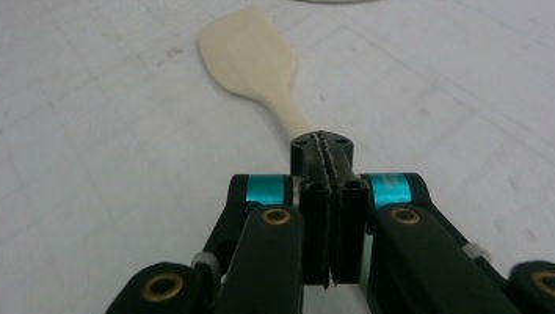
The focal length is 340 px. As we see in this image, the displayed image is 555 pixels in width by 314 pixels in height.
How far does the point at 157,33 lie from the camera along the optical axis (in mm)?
187

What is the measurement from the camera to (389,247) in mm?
61

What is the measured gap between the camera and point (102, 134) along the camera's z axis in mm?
154

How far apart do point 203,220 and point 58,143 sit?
0.081m

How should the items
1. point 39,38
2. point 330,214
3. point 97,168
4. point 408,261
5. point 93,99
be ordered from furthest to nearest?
point 39,38
point 93,99
point 97,168
point 330,214
point 408,261

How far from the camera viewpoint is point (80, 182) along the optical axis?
0.464 feet

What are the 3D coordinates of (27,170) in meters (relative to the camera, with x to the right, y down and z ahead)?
(-0.107, 0.006, 0.147)

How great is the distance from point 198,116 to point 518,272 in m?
0.130

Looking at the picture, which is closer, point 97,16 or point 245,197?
point 245,197

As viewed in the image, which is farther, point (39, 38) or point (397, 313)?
point (39, 38)

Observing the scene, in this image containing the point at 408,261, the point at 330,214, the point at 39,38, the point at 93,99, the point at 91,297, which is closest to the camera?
the point at 408,261

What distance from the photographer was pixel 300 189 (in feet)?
0.251

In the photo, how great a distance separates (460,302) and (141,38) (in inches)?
7.54

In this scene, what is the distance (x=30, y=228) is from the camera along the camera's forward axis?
0.434 ft

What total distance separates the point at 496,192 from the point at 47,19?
0.823 feet

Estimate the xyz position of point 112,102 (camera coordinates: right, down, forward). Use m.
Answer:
(-0.079, -0.026, 0.164)

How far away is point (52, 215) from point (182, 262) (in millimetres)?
60

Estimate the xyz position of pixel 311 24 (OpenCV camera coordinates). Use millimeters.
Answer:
(18, -71, 180)

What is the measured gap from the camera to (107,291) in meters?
0.117

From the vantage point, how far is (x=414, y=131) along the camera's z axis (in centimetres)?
13.8

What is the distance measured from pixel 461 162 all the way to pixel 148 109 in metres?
0.137

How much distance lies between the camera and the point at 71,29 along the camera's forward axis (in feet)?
0.646

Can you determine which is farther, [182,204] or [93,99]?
[93,99]
